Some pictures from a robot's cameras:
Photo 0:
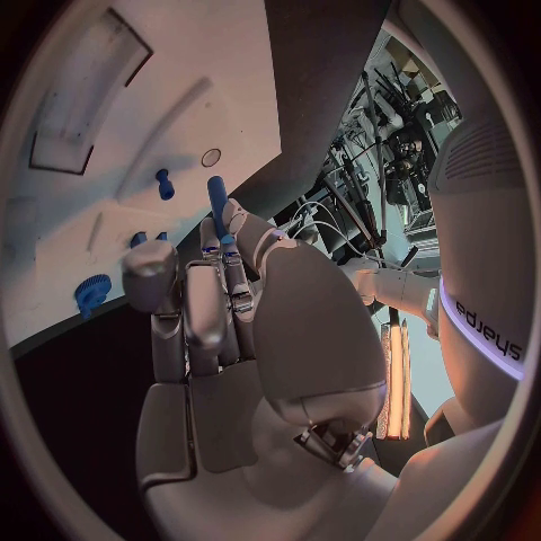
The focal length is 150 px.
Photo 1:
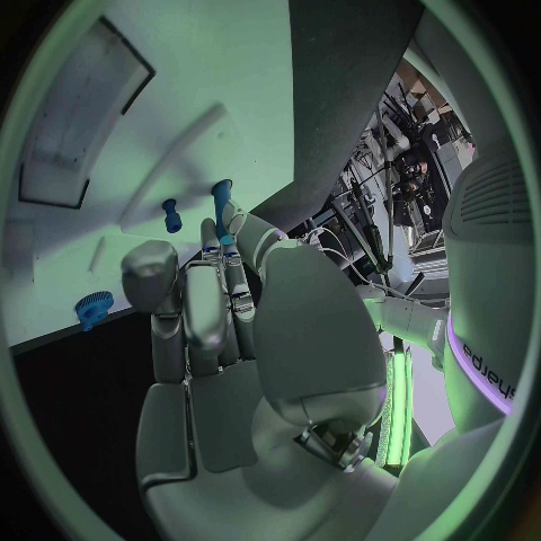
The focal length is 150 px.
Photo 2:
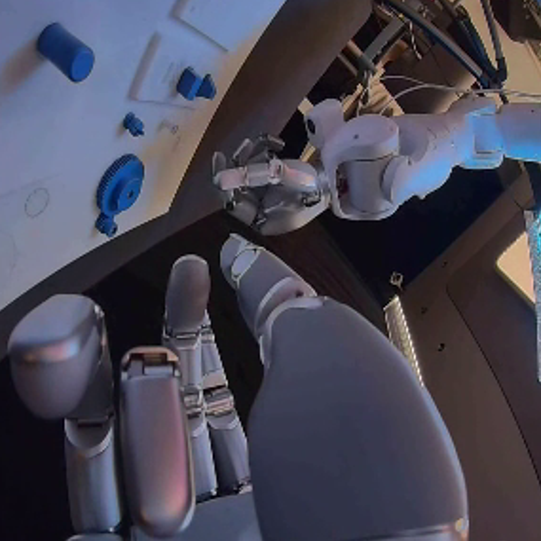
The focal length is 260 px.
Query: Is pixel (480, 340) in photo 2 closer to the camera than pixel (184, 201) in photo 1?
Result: no
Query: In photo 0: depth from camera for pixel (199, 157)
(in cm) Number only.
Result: 12.1
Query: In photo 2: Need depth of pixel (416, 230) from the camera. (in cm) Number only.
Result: 260.0
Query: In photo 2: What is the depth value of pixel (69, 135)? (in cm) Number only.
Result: 16.3
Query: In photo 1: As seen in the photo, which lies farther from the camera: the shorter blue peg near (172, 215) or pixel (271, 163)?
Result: pixel (271, 163)
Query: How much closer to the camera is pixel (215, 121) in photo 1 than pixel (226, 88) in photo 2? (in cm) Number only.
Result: 26.1
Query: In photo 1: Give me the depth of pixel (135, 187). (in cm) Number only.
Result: 7.5
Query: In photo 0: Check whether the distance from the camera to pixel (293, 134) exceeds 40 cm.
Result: no
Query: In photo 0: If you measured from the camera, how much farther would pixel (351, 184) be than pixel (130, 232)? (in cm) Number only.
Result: 51.7
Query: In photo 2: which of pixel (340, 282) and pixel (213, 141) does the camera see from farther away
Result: pixel (340, 282)
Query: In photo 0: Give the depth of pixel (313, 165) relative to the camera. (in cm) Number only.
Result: 35.5
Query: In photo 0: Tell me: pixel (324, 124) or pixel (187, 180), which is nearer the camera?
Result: pixel (187, 180)
